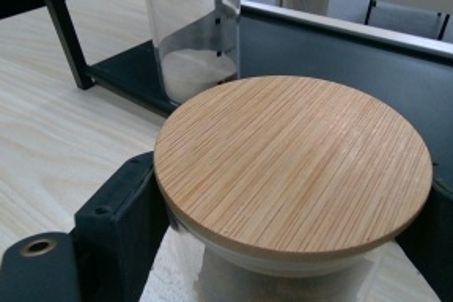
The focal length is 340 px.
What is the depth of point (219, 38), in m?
0.21
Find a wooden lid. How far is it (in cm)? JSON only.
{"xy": [294, 164], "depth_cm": 7.0}
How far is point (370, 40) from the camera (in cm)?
32.4
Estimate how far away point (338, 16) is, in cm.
210.7
